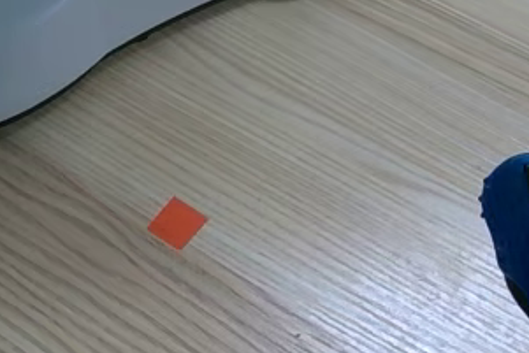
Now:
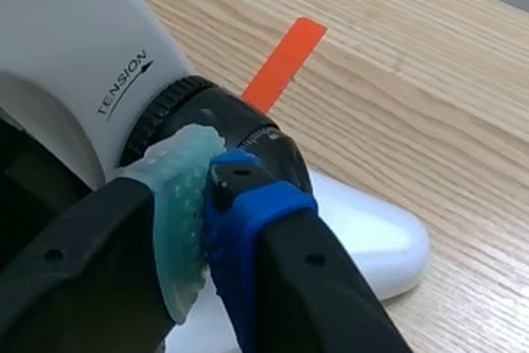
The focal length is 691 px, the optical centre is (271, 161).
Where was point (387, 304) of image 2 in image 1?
out of view
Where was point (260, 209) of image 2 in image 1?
out of view
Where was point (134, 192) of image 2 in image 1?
on the gripper
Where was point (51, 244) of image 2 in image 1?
on the gripper
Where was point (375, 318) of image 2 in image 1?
on the gripper
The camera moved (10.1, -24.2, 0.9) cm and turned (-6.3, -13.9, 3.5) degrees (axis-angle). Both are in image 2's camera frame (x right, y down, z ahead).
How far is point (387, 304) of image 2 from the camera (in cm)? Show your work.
Same point in image 1: out of view, so can't triangulate
Depth ≈ 35.3 cm
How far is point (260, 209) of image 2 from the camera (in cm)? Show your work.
Same point in image 1: out of view, so can't triangulate
Depth ≈ 10.2 cm
